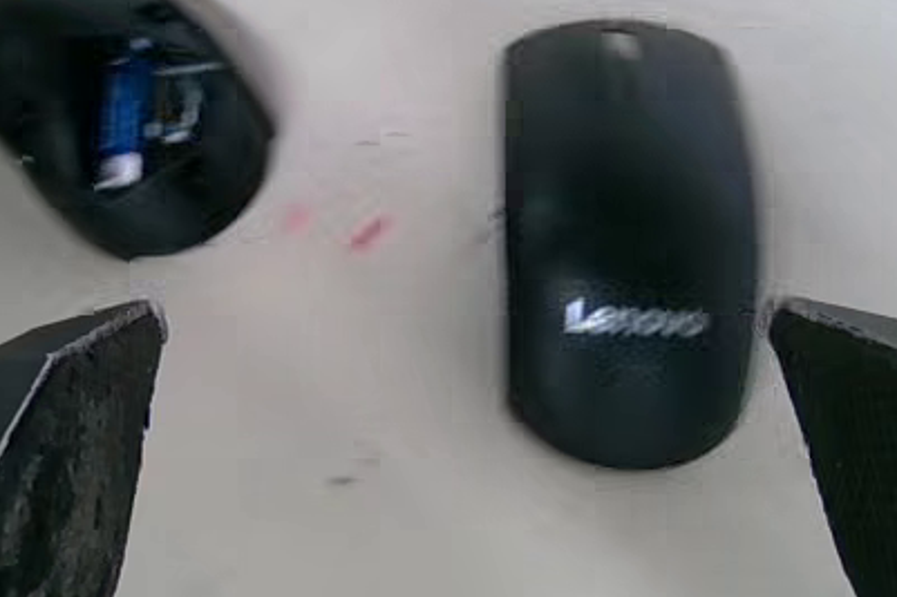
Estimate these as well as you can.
Question: How far should the jaws open to grab the glossy black mouse cover near (631, 213), in cm? Number only.
Answer: 5.4

Question: Distance of the glossy black mouse cover near (631, 213) from the lens, in cm? Number only.
Answer: 18.5

